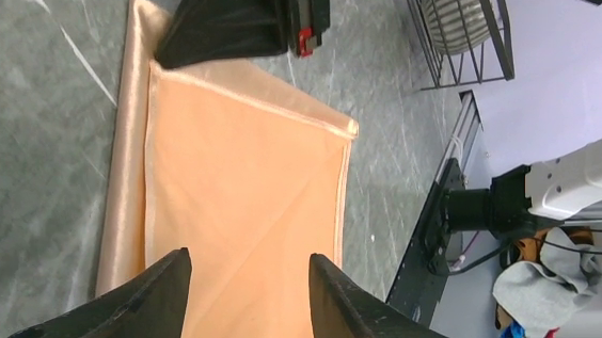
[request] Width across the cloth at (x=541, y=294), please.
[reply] The cloth at (x=541, y=294) measures 0.13 metres across.
